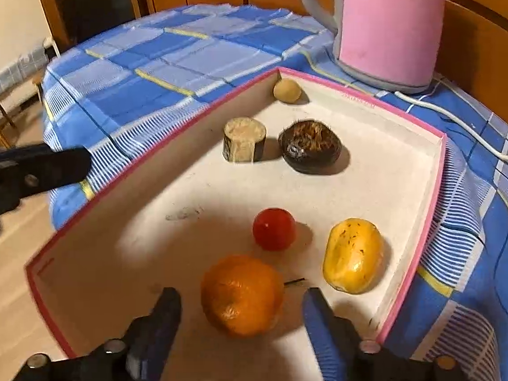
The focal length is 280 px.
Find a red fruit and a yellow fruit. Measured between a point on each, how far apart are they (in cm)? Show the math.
Red fruit: pixel (273, 229), depth ~ 15.6 cm
Yellow fruit: pixel (354, 256), depth ~ 13.8 cm
Difference in the image plane ~ 4.5 cm
Depth difference = 15.6 - 13.8 = 1.8 cm
Distance = sqrt(difference in the image plane**2 + depth difference**2) = sqrt(4.5**2 + 1.8**2) = 4.8 cm
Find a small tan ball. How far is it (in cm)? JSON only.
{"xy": [287, 91], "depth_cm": 25.4}
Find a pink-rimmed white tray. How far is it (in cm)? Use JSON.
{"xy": [413, 259], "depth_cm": 13.3}
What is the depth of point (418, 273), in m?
0.153
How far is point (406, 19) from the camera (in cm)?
20.3
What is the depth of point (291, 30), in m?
0.428
